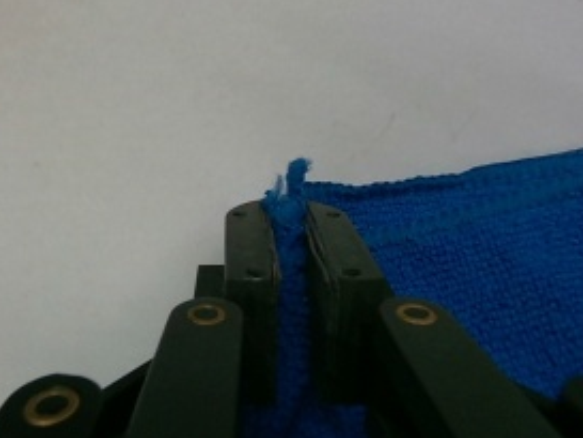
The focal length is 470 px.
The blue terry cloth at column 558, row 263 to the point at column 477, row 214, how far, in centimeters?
2.0 cm.

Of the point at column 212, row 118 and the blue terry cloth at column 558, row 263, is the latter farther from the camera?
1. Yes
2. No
2

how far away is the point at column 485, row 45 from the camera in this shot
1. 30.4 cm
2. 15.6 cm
2

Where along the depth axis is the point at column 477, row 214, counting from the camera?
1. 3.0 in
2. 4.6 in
2

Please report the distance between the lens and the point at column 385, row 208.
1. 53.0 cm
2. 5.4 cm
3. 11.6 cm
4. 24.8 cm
3

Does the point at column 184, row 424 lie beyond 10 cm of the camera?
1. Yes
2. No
2

